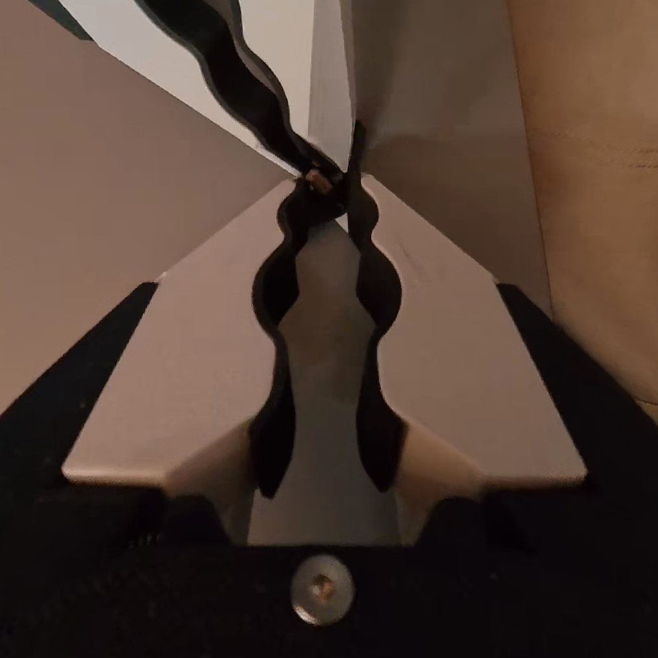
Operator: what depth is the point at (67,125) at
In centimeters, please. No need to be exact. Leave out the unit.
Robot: 17
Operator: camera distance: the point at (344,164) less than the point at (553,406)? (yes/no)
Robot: No
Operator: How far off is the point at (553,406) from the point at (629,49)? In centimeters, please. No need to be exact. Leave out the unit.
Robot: 21
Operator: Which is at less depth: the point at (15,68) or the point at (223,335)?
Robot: point at (223,335)
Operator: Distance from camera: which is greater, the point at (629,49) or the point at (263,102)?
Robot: point at (629,49)
